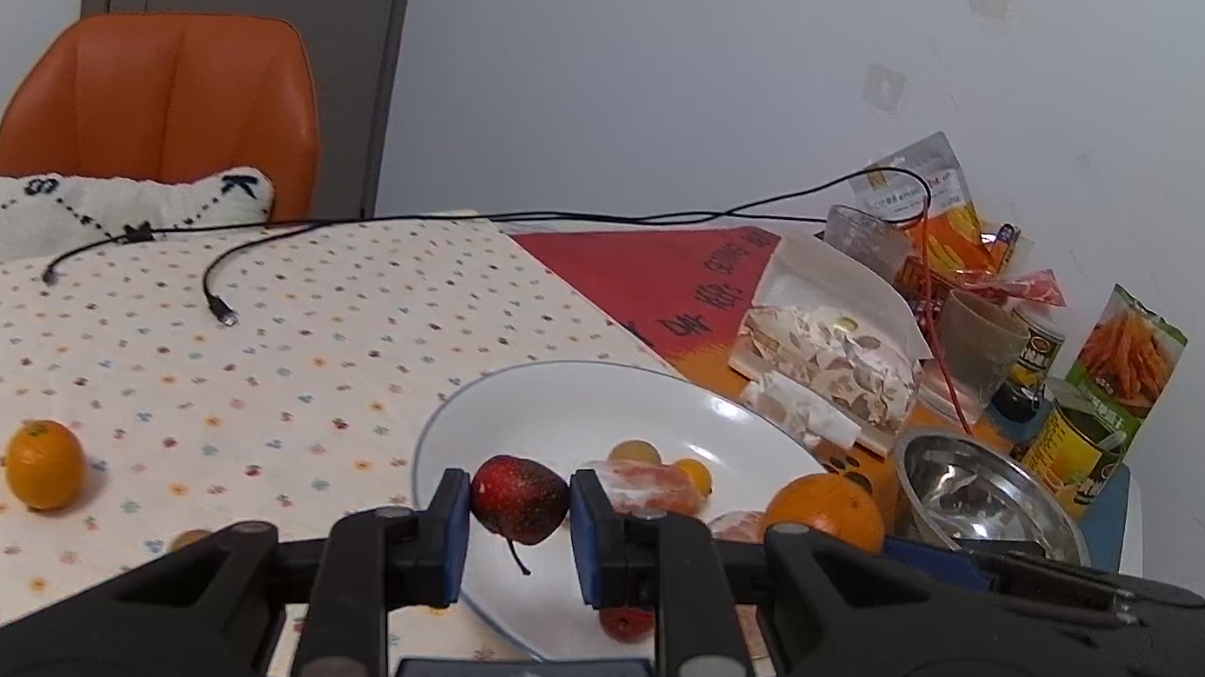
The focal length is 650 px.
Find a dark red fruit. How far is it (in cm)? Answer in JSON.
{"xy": [520, 496], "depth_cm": 14.5}
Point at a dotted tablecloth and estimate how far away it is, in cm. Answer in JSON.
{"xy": [181, 343], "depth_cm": 35.1}
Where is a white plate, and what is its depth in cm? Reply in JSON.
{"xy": [529, 394], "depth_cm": 32.7}
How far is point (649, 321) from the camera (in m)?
0.523
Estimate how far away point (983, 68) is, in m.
0.604
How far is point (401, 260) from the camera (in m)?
0.504
